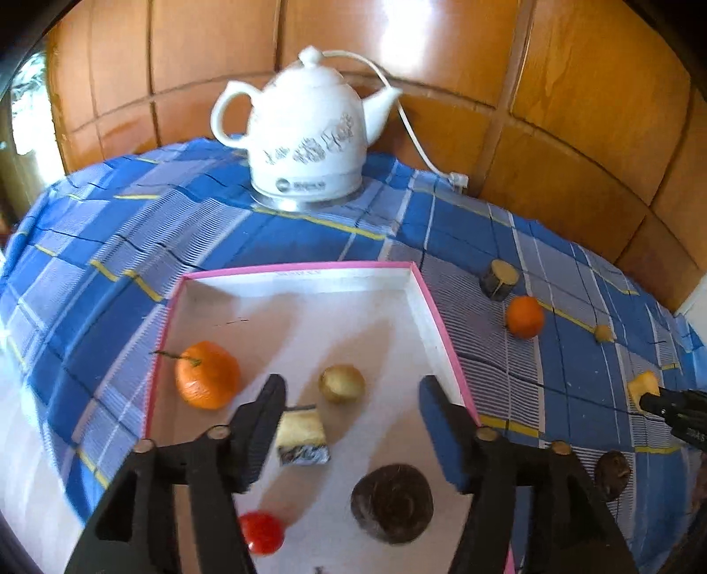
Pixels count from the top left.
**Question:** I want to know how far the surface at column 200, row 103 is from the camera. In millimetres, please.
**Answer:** Its depth is about 393 mm.

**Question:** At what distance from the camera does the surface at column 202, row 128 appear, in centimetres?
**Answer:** Around 44.3 cm.

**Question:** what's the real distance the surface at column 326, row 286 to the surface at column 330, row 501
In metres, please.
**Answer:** About 0.154 m, straight-line.

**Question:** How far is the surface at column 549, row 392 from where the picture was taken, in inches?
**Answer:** Depth: 7.3 in.

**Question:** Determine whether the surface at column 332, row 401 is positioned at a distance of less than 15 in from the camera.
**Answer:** yes

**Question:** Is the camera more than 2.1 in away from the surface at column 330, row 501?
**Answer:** yes

